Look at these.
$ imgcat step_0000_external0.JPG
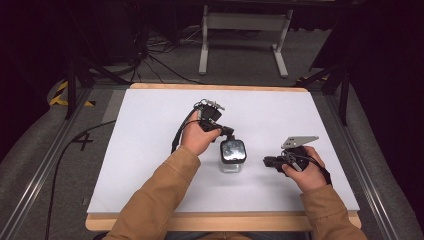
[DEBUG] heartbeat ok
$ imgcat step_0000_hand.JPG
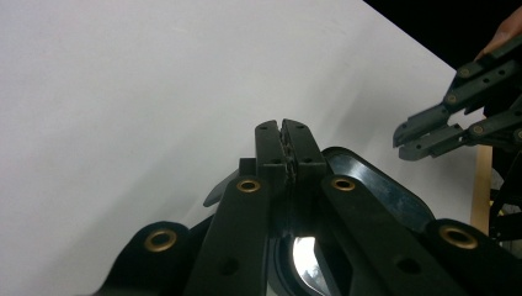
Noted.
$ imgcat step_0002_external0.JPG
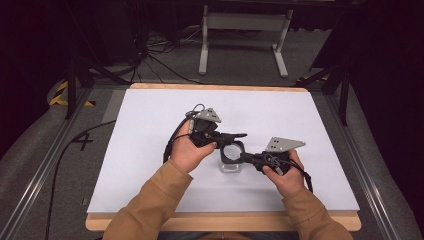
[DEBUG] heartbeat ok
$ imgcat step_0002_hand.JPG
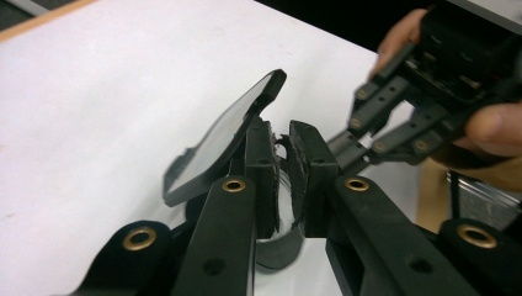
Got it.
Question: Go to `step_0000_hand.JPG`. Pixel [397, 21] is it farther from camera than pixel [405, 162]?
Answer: yep

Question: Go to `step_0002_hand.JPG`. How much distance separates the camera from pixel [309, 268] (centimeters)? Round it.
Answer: about 23 centimetres

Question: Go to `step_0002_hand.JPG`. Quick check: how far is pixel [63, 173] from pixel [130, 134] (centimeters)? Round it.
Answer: about 7 centimetres

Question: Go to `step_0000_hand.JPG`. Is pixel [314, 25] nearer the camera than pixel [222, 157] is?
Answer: nope

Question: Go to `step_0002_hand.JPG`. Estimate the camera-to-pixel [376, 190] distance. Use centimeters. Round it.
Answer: about 7 centimetres

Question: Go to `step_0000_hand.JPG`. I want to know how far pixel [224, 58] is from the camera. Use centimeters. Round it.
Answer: about 25 centimetres

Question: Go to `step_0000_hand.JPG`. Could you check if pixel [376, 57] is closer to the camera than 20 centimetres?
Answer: nope

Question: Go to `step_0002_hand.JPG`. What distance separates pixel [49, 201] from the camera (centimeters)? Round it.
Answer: about 22 centimetres

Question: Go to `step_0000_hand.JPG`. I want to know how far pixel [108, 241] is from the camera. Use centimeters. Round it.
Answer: about 15 centimetres

